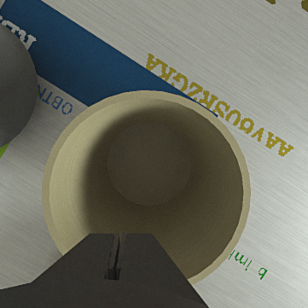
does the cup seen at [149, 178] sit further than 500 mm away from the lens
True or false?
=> False.
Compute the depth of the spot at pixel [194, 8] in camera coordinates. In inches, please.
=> 9.6 in.
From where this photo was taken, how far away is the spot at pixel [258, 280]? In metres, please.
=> 0.265 m.
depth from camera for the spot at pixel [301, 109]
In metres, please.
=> 0.251 m.
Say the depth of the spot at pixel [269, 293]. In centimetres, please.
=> 26.6 cm.
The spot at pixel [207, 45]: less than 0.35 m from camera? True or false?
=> True.
